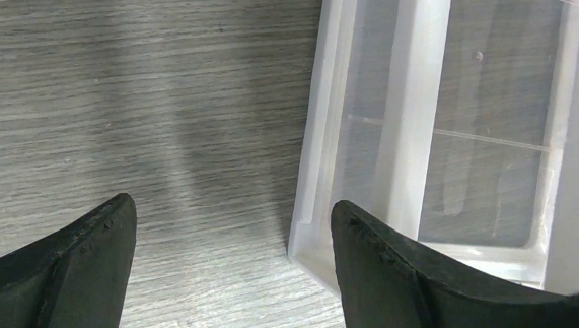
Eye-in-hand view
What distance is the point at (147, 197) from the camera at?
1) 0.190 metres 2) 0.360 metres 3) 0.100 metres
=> 1) 0.190 metres
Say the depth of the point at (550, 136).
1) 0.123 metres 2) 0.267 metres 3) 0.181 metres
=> 2) 0.267 metres
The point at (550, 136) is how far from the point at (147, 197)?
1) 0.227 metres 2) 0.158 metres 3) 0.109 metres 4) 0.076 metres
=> 1) 0.227 metres
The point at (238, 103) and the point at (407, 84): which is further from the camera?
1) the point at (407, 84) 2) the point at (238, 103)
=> 2) the point at (238, 103)
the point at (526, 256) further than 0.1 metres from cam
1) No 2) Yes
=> 2) Yes
